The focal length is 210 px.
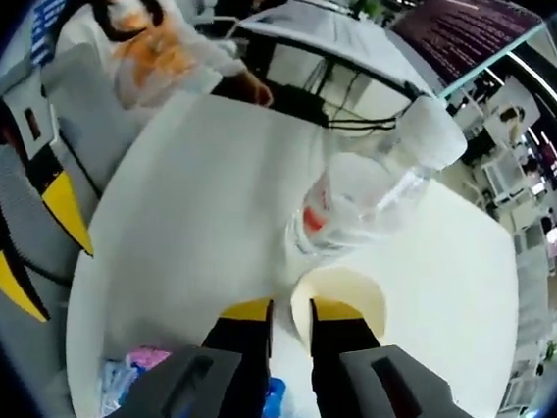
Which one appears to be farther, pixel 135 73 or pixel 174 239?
pixel 135 73

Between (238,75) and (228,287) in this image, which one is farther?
(238,75)

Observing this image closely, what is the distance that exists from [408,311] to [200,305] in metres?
0.244

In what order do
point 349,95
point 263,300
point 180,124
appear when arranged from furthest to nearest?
point 349,95 > point 180,124 > point 263,300

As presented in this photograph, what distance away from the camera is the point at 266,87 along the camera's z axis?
54.6 cm

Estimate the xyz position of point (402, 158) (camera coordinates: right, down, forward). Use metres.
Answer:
(0.054, -0.022, 0.078)

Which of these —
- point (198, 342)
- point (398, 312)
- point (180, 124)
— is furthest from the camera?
point (180, 124)

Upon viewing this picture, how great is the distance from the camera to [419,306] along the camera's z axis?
21.2cm

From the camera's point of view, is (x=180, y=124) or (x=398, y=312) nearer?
(x=398, y=312)

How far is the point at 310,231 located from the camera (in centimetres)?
13.8

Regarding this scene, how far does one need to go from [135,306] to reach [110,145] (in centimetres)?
19.0

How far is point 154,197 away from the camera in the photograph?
0.191m

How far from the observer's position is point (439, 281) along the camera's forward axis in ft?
0.784

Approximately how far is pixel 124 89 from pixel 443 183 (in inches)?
99.14

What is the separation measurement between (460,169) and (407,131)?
318.9 centimetres

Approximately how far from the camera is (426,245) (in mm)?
259

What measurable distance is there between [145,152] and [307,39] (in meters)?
0.222

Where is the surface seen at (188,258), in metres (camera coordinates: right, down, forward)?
(-0.083, 0.046, 0.177)

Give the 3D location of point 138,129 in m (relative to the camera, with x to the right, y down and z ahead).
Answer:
(-0.192, -0.108, 0.223)

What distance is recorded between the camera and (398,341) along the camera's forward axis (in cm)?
18.5

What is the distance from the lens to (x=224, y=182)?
0.220 metres

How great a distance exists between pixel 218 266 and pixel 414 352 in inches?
10.66

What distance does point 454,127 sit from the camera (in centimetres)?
5.9
